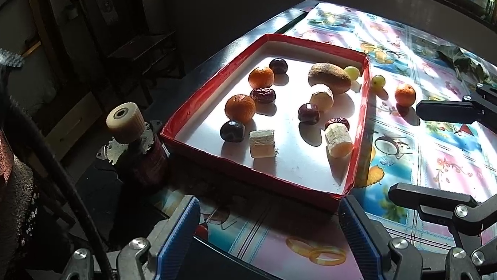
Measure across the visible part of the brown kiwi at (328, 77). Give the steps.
Actual size ≈ 6.2 cm
Endpoints: (309, 70), (351, 86)
Size in the image = √((351 − 309)² + (86 − 70)²) = 45 px
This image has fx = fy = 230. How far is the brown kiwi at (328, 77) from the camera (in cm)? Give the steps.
Depth = focal length × actual size / size in the image = 230 × 6.2 / 45 = 31.7 cm
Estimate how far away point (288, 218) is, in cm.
19.4
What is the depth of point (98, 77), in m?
1.22
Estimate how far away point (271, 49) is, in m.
0.41
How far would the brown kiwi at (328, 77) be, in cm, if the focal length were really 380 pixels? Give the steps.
Depth = focal length × actual size / size in the image = 380 × 6.2 / 45 = 52.4 cm
